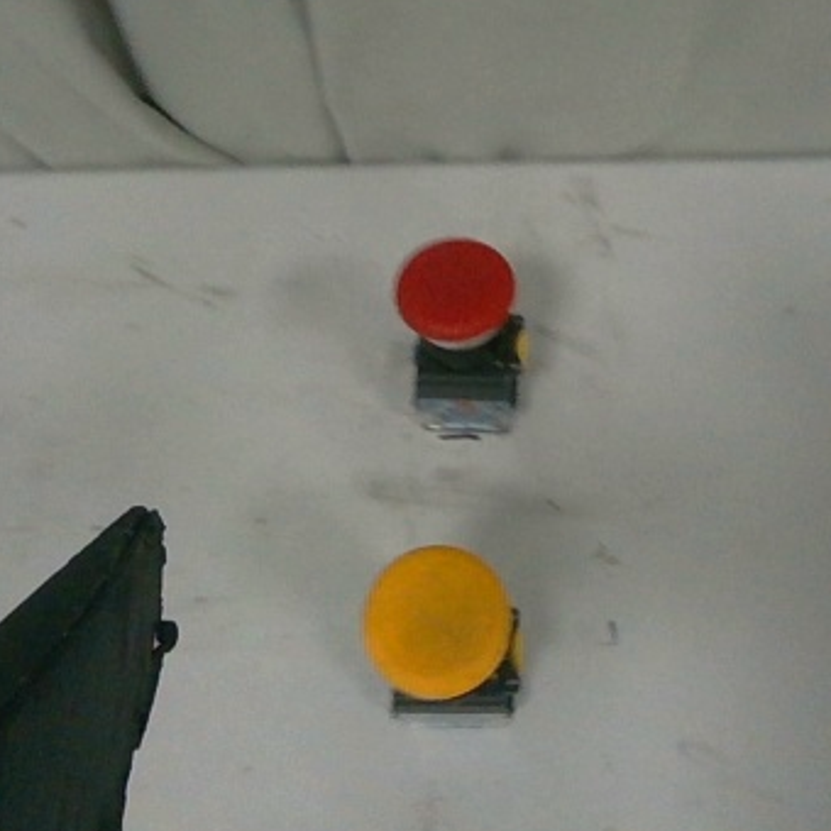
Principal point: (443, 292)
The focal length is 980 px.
[request] What is the vector from the point where the gripper's fingertips close together to the yellow button? Camera axes: x right, y down, z forward. Unit: millimetres.
[reply] (-9, 59, 148)
